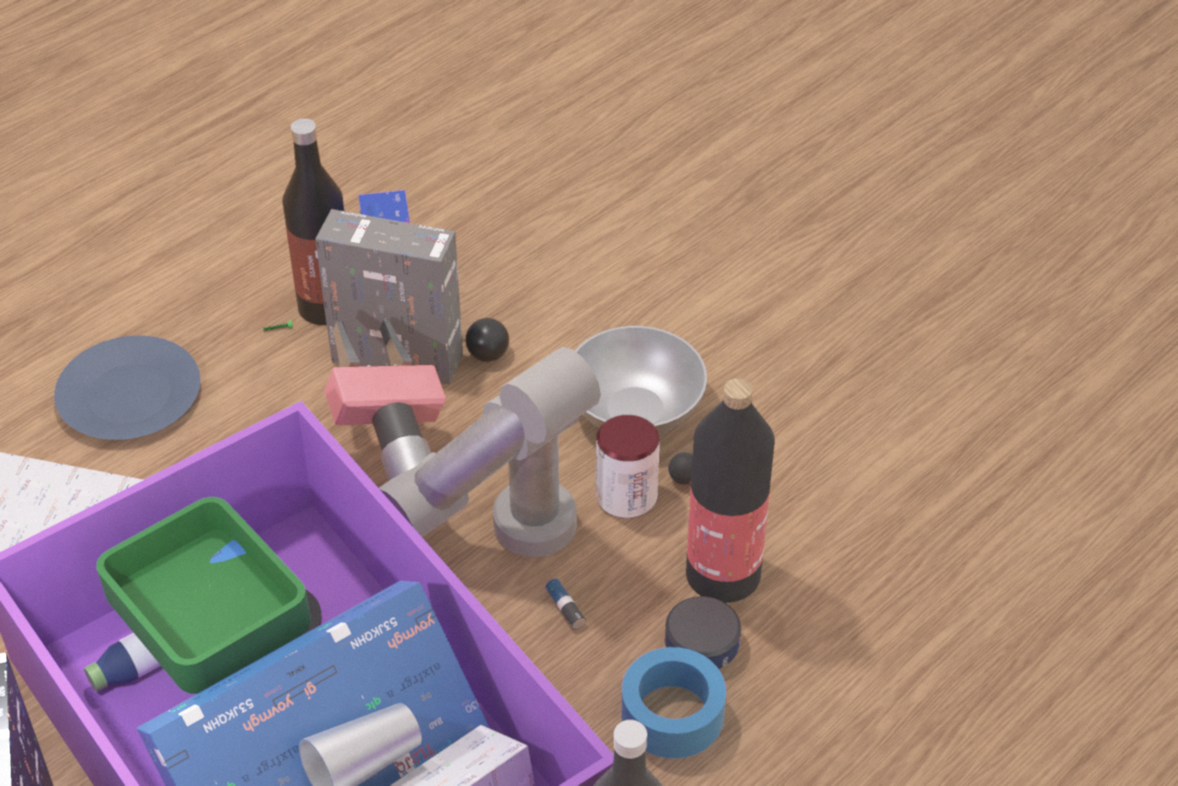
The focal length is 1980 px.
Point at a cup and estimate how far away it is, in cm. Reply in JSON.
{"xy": [359, 746], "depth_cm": 196.5}
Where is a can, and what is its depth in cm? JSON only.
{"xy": [627, 466], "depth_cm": 229.4}
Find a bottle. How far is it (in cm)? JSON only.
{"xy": [308, 218], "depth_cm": 245.8}
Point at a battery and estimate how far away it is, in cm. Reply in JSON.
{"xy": [565, 604], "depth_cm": 225.6}
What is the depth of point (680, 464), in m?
2.377
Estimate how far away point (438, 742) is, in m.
2.063
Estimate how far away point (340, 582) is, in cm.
229.6
